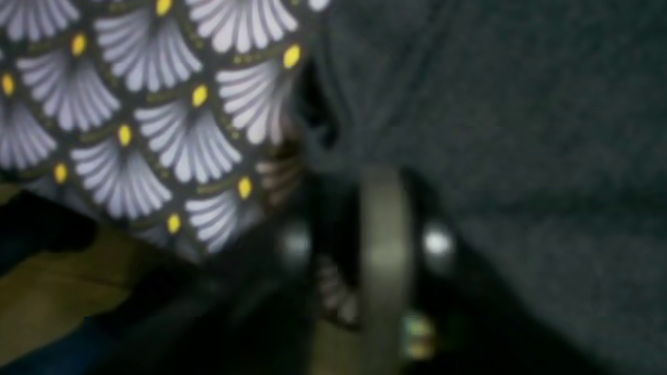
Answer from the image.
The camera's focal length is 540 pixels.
Would you say the T-shirt seen at (x=643, y=120) sits under 30 cm away from the camera?

yes

which is nearer, point (x=124, y=163) or point (x=562, y=64)

point (x=562, y=64)

what's the real distance point (x=177, y=109) to the T-shirt seen at (x=643, y=120)
Measure in centimeters.

12.0 cm

What distance separates point (x=418, y=40) from the camera (centimeters)?

12.7 cm

Which is nearer to us in this shot, point (x=561, y=8) or point (x=177, y=109)?

point (x=561, y=8)

Q: distance between point (x=124, y=163) and point (x=70, y=49) (centimeters)?

3.5 cm

